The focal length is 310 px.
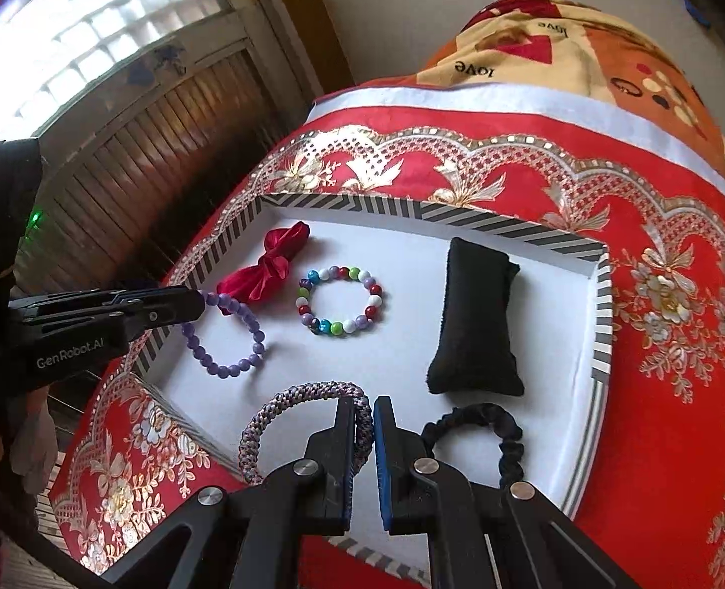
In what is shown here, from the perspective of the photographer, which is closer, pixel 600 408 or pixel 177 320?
pixel 600 408

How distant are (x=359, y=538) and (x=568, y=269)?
0.760 feet

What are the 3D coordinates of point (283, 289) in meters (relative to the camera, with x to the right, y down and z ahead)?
(-0.067, -0.004, 0.260)

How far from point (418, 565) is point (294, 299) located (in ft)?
0.700

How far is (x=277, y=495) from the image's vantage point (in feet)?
0.191

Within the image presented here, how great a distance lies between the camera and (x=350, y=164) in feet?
1.110

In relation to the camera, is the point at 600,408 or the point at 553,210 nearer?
the point at 600,408

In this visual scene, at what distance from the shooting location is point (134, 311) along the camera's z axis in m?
0.120

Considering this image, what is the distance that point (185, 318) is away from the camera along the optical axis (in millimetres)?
160

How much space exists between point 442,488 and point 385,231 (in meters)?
0.231

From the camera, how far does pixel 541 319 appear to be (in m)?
0.184

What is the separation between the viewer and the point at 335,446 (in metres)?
0.082

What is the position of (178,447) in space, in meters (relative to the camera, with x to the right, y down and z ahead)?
(-0.152, 0.122, 0.199)

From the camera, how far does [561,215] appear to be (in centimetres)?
23.1

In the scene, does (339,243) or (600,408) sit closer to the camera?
(600,408)

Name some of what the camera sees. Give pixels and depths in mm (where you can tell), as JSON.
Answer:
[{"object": "multicoloured bead bracelet", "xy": [342, 300]}, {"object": "black cushion", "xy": [477, 324], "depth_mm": 164}, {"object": "lilac woven bracelet", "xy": [304, 394]}, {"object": "wooden shutter door", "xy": [154, 123], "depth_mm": 360}, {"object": "black scrunchie", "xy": [479, 416], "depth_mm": 150}, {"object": "purple bead bracelet", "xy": [234, 343]}]

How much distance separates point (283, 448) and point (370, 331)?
0.328 ft

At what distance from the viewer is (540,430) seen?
5.67 inches
